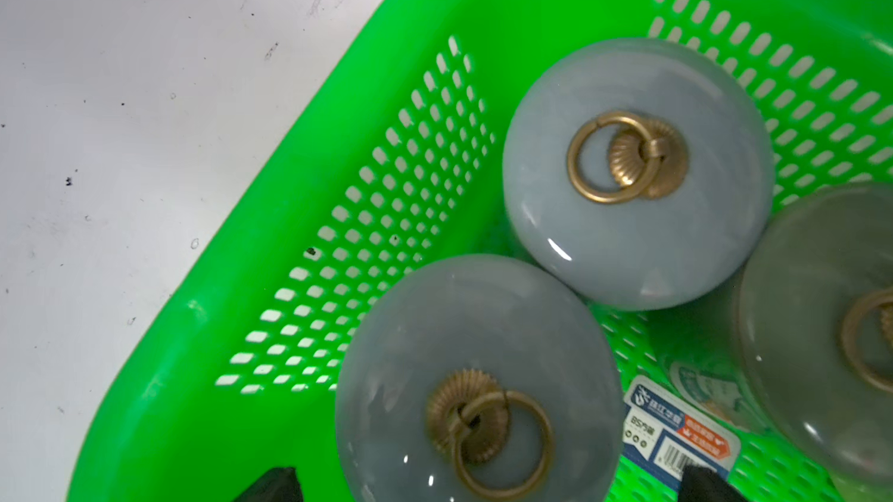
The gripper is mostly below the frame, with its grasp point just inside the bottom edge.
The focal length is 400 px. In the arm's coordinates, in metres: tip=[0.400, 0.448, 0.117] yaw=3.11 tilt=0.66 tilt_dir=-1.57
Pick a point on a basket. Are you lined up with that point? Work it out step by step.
Basket: at (890, 94)
Going straight down, the gripper lands at: (486, 488)
Error right in the picture ≈ 0.125 m
Error up in the picture ≈ 0.103 m
Picture right, in the arm's axes = (cos(yaw), sin(yaw)) = (cos(3.11), sin(3.11)) = (-1.000, 0.032)
Picture up, in the arm's axes = (-sin(yaw), cos(yaw)) = (-0.032, -1.000)
Move = error right * picture right + error up * picture up = 0.125 * (-1.000, 0.032) + 0.103 * (-0.032, -1.000) = (-0.128, -0.099) m
Goal = tip + move = (0.400, 0.448) + (-0.128, -0.099) = (0.272, 0.349) m
Distance to move = sqrt((-0.128)^2 + (-0.099)^2) = 0.162 m
Lined up (within 0.02 m)? 0.162 >= 0.02, so no
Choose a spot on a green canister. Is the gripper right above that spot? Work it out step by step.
Green canister: at (867, 343)
Going straight down, the gripper lands at: (486, 488)
Error right in the picture ≈ 0.096 m
Error up in the picture ≈ 0.032 m
Picture right, in the arm's axes = (cos(yaw), sin(yaw)) = (cos(3.11), sin(3.11)) = (-1.000, 0.032)
Picture up, in the arm's axes = (-sin(yaw), cos(yaw)) = (-0.032, -1.000)
Move = error right * picture right + error up * picture up = 0.096 * (-1.000, 0.032) + 0.032 * (-0.032, -1.000) = (-0.097, -0.029) m
Goal = tip + move = (0.400, 0.448) + (-0.097, -0.029) = (0.303, 0.419) m
Distance to move = sqrt((-0.097)^2 + (-0.029)^2) = 0.101 m
Lined up (within 0.02 m)? 0.101 >= 0.02, so no
